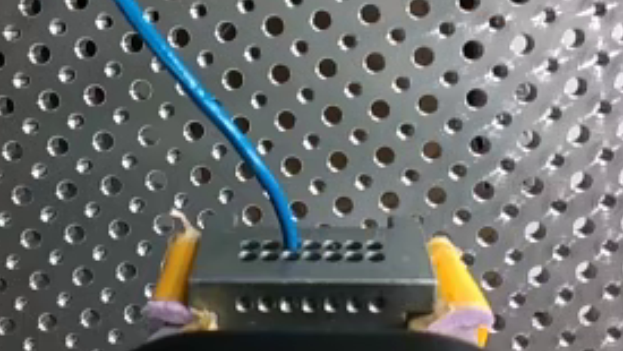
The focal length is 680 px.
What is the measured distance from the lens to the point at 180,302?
111 mm

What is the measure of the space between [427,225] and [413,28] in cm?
8.2

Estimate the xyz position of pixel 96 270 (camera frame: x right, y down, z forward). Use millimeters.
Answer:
(-96, 42, 303)

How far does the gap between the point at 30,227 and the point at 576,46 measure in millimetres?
243

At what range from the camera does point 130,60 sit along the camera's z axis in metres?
0.284

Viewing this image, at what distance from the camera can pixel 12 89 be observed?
28.9cm

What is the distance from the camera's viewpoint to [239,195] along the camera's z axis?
0.957 feet

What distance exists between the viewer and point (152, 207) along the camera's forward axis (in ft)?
0.971

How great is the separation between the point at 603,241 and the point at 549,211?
0.086 ft

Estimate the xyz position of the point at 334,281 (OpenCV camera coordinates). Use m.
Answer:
(0.004, 0.017, 0.108)

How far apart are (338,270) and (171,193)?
19.5 cm

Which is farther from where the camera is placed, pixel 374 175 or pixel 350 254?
pixel 374 175

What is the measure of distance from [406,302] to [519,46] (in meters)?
0.198

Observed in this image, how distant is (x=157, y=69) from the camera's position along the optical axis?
28.7 centimetres

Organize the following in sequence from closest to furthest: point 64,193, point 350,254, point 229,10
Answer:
1. point 350,254
2. point 229,10
3. point 64,193

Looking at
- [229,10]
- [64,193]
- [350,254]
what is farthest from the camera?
[64,193]

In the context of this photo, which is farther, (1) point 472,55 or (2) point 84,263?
(2) point 84,263

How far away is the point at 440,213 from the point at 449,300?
17.8cm

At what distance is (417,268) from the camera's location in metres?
0.110

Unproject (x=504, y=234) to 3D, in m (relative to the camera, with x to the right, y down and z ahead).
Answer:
(0.080, 0.024, 0.286)

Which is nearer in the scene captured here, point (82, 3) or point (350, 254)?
point (350, 254)

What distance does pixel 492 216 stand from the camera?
28.5 centimetres

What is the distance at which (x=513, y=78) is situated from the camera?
0.900ft
